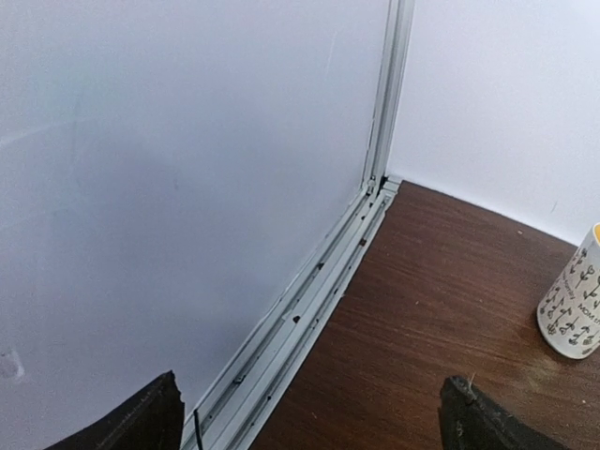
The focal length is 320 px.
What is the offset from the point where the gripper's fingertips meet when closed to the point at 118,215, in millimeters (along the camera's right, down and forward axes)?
(-80, -61, 22)

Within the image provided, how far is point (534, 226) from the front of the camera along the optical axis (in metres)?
0.437

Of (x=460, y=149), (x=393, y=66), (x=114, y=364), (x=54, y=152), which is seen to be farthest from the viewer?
(x=460, y=149)

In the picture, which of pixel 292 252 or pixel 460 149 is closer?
pixel 292 252

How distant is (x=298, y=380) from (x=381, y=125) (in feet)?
1.268

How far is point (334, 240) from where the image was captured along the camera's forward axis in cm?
37.0

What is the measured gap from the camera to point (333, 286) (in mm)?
309

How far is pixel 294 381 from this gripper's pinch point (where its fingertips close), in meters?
0.148

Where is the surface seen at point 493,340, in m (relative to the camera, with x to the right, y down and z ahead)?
(0.178, 0.102, 0.257)

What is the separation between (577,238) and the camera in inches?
15.84

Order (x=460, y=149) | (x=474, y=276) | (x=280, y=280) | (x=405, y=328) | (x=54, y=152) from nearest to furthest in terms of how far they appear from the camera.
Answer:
(x=54, y=152)
(x=405, y=328)
(x=280, y=280)
(x=474, y=276)
(x=460, y=149)

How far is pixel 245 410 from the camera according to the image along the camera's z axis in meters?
0.207

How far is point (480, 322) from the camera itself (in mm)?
274

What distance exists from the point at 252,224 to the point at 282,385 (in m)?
0.125

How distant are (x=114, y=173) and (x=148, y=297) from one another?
67 millimetres

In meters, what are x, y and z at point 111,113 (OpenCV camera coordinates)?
(-0.073, -0.045, 0.095)

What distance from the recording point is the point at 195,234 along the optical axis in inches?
6.55

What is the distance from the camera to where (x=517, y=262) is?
347mm

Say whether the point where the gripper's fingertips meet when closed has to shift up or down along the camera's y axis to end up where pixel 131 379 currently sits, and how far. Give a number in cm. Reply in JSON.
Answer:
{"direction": "down", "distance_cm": 2.6}

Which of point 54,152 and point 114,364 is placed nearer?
point 54,152

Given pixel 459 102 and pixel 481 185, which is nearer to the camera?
pixel 459 102

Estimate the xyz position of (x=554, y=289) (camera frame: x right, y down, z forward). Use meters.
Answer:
(0.256, 0.057, 0.257)

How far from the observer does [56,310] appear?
0.095 metres

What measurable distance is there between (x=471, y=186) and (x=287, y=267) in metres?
0.350

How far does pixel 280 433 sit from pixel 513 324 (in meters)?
0.250

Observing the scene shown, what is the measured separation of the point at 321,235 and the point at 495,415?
305 mm

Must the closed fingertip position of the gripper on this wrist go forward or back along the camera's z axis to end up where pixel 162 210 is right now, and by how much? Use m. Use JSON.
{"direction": "forward", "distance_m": 0.045}
